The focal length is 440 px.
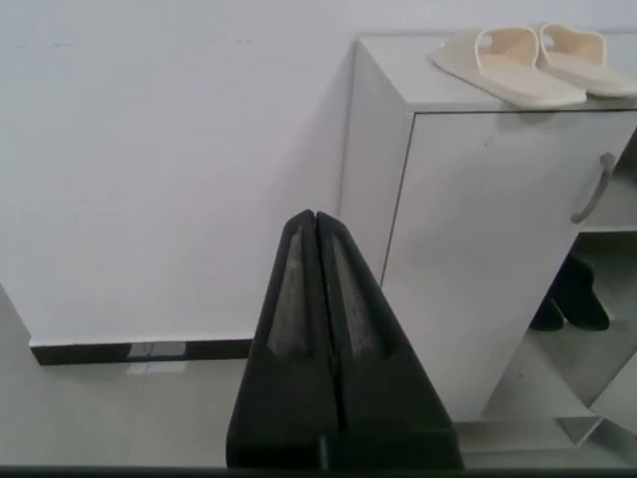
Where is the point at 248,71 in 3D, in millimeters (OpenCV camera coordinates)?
(-91, -217, 555)

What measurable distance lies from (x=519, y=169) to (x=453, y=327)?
0.227m

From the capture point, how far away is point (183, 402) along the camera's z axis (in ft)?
2.639

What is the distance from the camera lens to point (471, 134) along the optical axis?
403mm

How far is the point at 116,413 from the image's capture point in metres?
0.777

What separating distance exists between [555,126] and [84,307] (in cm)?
79.1

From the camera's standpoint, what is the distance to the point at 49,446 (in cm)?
71.9

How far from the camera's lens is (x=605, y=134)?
423 mm

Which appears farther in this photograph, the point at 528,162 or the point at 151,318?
the point at 151,318

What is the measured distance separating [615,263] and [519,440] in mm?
359

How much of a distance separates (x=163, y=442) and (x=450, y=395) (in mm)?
497

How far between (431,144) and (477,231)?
0.405 ft

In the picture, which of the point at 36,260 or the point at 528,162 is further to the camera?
the point at 36,260

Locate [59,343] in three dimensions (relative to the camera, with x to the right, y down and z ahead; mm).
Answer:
(-530, 213, 834)

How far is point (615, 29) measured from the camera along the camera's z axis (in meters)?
0.576

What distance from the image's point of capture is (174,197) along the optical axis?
2.145 feet

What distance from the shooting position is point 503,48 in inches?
17.66

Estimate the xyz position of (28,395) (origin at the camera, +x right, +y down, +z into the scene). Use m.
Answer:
(-0.561, 0.303, 0.782)

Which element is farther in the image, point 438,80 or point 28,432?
point 28,432

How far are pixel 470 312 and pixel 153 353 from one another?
63.3 cm

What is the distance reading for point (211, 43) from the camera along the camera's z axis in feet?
1.731
